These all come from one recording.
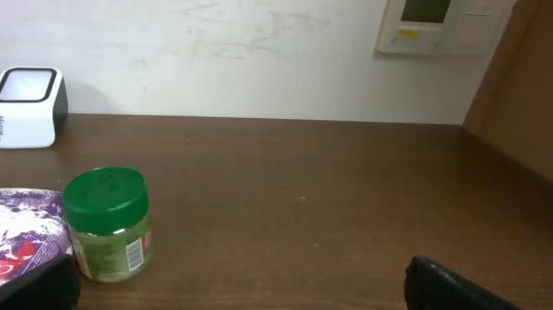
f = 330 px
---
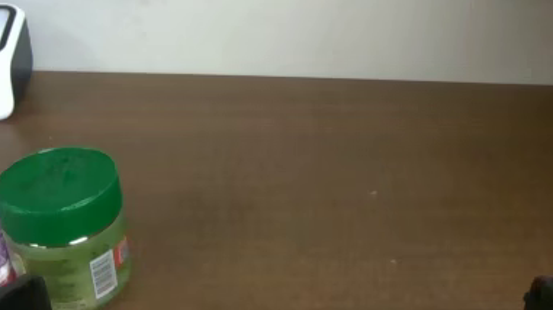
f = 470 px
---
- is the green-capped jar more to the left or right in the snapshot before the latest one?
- Left.
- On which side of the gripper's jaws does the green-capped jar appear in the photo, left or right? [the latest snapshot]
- Left.
